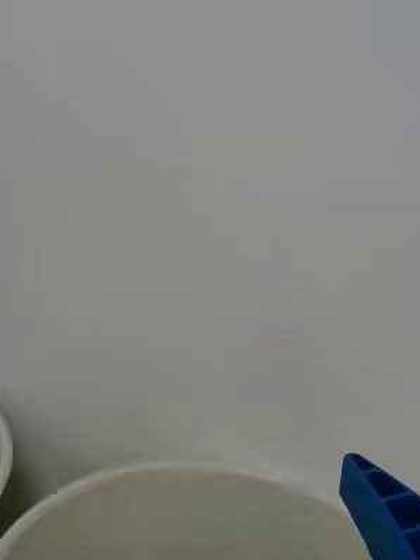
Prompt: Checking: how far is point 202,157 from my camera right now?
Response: 26.5 cm

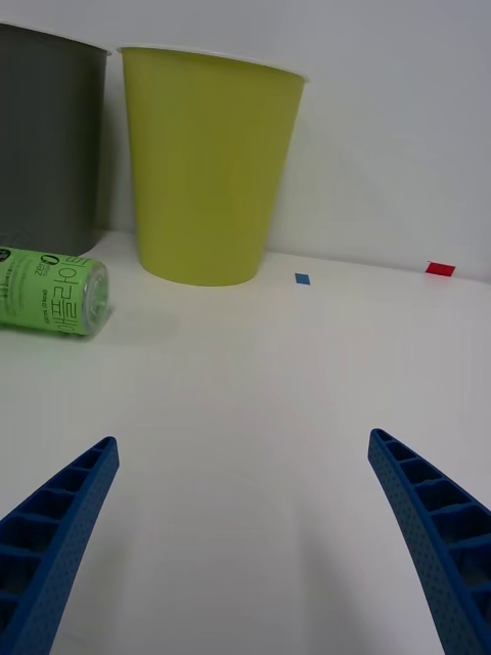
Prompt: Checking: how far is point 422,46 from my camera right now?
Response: 50.1 cm

